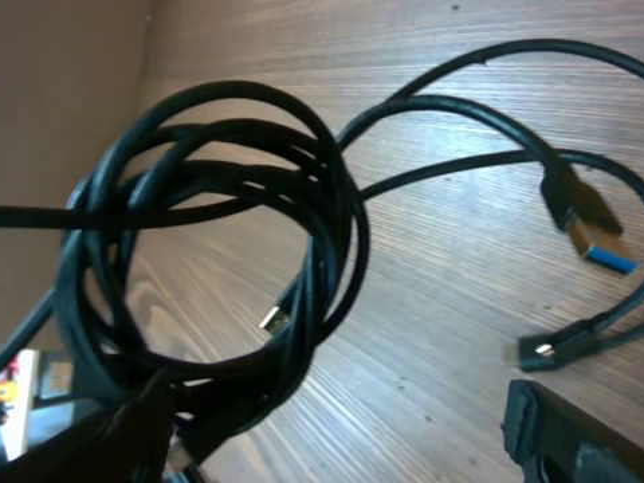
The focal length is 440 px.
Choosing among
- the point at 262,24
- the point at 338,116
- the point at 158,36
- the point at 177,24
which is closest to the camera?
the point at 338,116

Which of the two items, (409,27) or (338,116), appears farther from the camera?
(338,116)

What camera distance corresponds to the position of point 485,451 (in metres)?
0.27

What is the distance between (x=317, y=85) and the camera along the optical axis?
1.337 feet

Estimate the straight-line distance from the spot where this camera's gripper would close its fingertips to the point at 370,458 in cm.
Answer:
28.3

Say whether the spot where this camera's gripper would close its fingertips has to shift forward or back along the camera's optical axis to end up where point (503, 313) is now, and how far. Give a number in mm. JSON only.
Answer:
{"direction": "forward", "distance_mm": 171}

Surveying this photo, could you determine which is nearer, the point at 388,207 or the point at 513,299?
the point at 513,299

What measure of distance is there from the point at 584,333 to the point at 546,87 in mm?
145

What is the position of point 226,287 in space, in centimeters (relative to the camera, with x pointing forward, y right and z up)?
(51.2, -11.0, -5.4)

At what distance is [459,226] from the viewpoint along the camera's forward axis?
292mm

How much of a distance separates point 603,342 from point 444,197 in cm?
13.2

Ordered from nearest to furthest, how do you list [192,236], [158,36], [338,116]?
[338,116] → [192,236] → [158,36]

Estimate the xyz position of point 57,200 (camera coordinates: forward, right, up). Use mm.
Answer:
(739, -437, 68)

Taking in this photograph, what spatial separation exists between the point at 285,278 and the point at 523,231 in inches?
9.37

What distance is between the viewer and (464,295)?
11.26 inches

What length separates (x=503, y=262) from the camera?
0.876 ft

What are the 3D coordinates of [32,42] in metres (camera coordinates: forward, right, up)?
(0.652, -0.421, 0.291)

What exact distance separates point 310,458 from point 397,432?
110 mm

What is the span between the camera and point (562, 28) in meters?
0.25

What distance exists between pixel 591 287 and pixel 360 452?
221 mm

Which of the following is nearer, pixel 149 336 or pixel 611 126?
pixel 611 126

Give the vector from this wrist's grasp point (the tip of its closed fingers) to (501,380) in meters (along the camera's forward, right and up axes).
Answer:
(0.170, 0.107, -0.052)

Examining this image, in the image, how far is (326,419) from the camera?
379 mm

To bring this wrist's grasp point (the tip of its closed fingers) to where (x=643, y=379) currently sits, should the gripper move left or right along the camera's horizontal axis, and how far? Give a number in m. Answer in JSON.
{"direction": "right", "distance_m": 0.158}

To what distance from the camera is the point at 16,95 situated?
66.2cm

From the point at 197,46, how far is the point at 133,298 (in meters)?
0.41

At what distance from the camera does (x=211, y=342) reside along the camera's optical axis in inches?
21.02
